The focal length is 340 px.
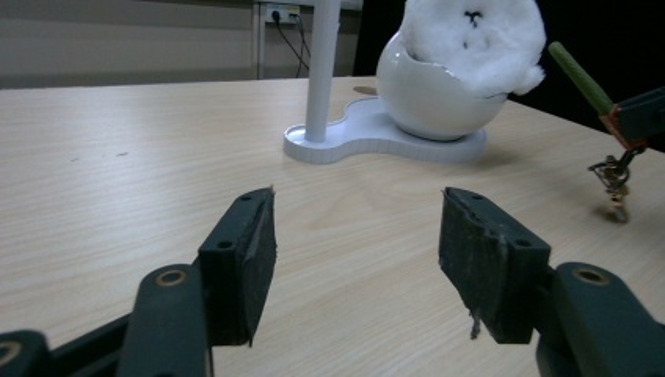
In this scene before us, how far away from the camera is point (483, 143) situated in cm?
37.2

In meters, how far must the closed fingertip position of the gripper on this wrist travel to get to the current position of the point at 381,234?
0.12

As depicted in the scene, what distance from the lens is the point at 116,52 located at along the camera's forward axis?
125.5 cm

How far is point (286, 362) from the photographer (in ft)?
0.47

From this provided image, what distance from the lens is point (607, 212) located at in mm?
296

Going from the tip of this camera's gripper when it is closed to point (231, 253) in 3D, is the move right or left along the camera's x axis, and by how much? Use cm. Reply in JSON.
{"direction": "left", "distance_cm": 3.0}

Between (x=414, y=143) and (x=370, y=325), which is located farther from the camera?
(x=414, y=143)

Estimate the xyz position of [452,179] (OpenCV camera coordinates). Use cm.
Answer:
(11.1, -0.8, 31.3)

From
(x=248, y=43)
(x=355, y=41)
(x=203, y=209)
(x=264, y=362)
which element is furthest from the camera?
(x=355, y=41)

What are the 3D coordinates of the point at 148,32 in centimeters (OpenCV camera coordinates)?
(-69.6, -59.1, 127.7)

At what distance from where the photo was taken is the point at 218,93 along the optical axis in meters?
0.44

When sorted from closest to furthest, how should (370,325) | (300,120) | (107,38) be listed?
(370,325)
(300,120)
(107,38)

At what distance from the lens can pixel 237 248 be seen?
0.229 ft

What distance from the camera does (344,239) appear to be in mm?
219

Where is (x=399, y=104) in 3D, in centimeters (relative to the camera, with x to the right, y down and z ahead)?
(6.5, -8.2, 33.3)

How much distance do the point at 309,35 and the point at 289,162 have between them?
4.986ft

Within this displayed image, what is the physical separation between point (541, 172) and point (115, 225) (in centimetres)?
38.5

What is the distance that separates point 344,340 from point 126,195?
0.18m

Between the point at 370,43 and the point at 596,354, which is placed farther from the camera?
the point at 370,43

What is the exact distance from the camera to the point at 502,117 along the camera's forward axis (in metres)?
0.52

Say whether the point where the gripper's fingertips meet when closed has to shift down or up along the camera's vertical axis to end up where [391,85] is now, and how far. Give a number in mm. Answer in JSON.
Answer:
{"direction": "up", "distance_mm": 108}

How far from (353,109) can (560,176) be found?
0.771 ft

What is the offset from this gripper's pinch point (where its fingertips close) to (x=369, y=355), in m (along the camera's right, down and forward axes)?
(0.007, 0.067, 0.038)

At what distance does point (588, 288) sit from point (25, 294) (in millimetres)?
212

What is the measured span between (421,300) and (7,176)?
283 mm

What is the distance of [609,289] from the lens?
60mm
